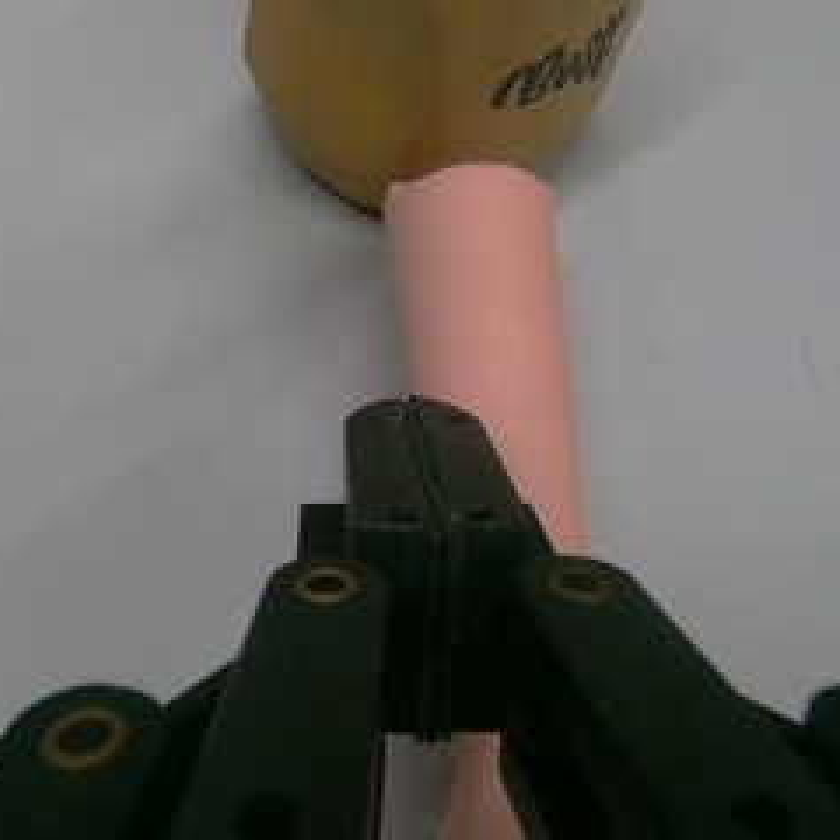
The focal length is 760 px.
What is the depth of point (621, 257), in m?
0.168
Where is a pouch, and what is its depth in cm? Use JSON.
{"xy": [425, 89], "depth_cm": 14.0}
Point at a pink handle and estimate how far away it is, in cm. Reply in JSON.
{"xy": [477, 299], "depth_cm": 12.2}
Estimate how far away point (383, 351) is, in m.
0.156
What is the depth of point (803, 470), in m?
0.145
